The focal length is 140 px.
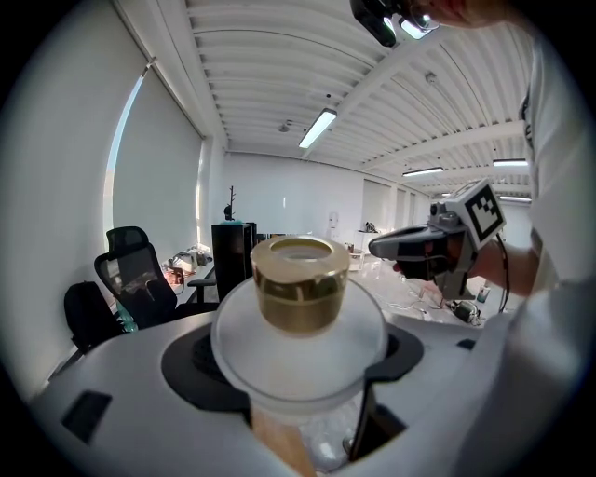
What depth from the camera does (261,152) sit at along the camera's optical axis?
3294 millimetres

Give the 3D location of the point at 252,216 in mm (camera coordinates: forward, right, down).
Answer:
(3668, -1234, -594)

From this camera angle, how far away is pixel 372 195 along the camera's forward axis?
4619 millimetres

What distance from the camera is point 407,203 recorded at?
5211 mm

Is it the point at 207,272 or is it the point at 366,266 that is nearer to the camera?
the point at 207,272

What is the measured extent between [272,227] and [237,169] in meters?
1.85

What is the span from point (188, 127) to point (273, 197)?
8.241 feet

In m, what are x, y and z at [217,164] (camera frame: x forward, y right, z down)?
(2.647, -1.789, -1.638)

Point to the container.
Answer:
[298,359]

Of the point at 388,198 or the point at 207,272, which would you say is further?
the point at 388,198

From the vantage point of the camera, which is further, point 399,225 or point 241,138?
point 399,225

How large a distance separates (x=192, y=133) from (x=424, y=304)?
4.72 meters

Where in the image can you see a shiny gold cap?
(300, 284)

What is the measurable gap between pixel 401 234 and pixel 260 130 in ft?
11.50

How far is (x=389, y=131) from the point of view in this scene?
7.000 feet

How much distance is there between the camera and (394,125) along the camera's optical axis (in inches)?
74.48

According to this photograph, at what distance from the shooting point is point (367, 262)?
3976 mm

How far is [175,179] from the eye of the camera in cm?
147.1

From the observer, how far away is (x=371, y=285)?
2526mm
